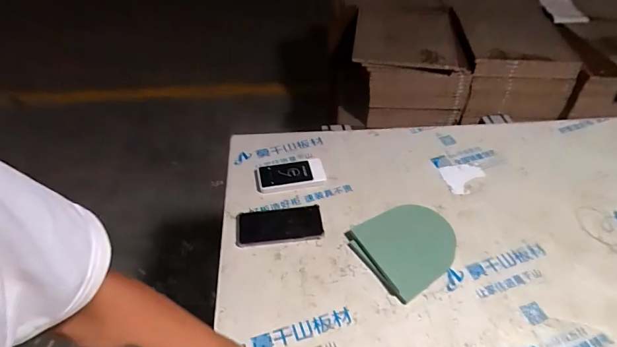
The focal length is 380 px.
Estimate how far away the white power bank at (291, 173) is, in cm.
82.7
